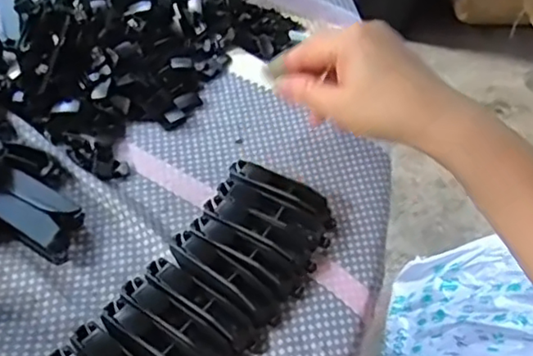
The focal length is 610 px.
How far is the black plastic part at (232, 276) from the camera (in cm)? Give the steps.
Edges: (174, 239), (279, 318)
Real size ~ 7.6 cm
Size in the image = sqrt((279 - 174)**2 + (318 - 239)**2) = 131 px
Depth = focal length * real size / size in the image = 610 * 7.6 / 131 = 35.4 cm
